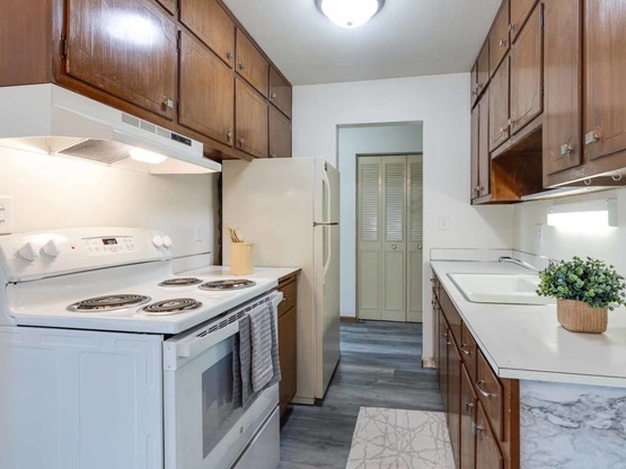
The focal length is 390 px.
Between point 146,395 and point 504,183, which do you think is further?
point 504,183

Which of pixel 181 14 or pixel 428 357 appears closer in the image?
pixel 181 14

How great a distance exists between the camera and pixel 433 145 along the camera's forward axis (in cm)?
318

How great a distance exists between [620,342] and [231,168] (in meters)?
2.25

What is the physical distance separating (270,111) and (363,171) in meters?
2.07

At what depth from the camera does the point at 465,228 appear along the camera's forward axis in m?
3.14

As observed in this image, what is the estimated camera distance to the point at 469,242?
10.2ft

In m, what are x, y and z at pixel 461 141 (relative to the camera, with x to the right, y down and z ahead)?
(1.18, -0.74, 3.14)

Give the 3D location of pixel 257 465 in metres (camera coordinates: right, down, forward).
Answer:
(-0.24, 0.99, 1.69)

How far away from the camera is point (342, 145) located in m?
4.74

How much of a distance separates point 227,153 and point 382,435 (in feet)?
6.09

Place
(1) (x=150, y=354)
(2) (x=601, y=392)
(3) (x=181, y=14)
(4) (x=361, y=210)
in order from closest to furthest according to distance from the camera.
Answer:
(2) (x=601, y=392) < (1) (x=150, y=354) < (3) (x=181, y=14) < (4) (x=361, y=210)

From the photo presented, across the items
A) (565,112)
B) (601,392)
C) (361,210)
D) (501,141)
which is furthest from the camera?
(361,210)

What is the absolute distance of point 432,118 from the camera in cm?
318

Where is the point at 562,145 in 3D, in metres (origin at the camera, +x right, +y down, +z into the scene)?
(0.83, -0.30, 1.32)

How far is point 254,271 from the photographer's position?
2422 mm

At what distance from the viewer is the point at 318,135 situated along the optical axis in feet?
11.1

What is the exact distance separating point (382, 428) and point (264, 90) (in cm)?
234

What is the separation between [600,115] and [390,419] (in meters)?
1.99

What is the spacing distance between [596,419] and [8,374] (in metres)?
1.60

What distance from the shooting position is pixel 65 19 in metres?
1.14

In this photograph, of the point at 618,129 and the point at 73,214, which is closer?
the point at 618,129

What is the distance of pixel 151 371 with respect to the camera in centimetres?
109
